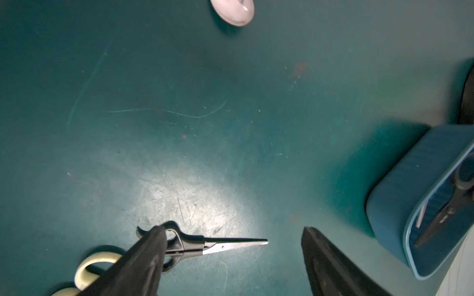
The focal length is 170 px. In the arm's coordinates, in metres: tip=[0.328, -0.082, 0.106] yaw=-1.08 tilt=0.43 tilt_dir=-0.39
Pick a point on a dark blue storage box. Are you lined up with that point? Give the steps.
Dark blue storage box: pixel (394, 200)
Going straight down, the gripper lands at: (205, 175)
Offset right in the image ~ 0.270 m
Offset up in the image ~ -0.057 m
Image right, in the arm's axes = (cos(yaw), sin(yaw)) = (cos(-1.08), sin(-1.08)) = (0.471, -0.882)
Image up, in the arm's axes = (-sin(yaw), cos(yaw)) = (0.882, 0.471)
Move = offset right * image right + offset up * image up = 0.270 * (0.471, -0.882) + (-0.057) * (0.882, 0.471) = (0.077, -0.265) m
New position = tip + move = (0.328, -0.082) + (0.077, -0.265) = (0.405, -0.347) m
Distance to move = sqrt(0.077**2 + (-0.265)**2) = 0.276 m
Lined up (within 0.02 m)? 0.276 >= 0.02, so no
